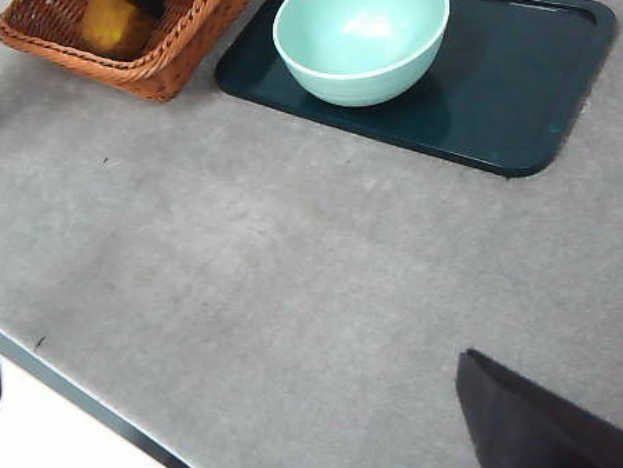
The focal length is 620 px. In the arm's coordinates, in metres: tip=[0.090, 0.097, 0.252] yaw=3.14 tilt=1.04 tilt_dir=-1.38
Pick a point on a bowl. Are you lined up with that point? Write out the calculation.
Bowl: at (360, 29)
Spot straight below the gripper: below the picture
Error right in the picture ≈ 0.038 m
Error up in the picture ≈ 0.358 m
Picture right, in the arm's axes = (cos(yaw), sin(yaw)) = (cos(3.14), sin(3.14)) = (-1.000, 0.002)
Picture up, in the arm's axes = (-sin(yaw), cos(yaw)) = (-0.002, -1.000)
Move = error right × picture right + error up × picture up = 0.038 × (-1.000, 0.002) + 0.358 × (-0.002, -1.000) = (-0.039, -0.358) m
Goal = tip + move = (0.090, 0.097) + (-0.039, -0.358) = (0.051, -0.261) m
Length of the move = √((-0.039)² + (-0.358)²) = 0.360 m
Lined up (within 0.02 m)? 0.360 ≥ 0.02, so no
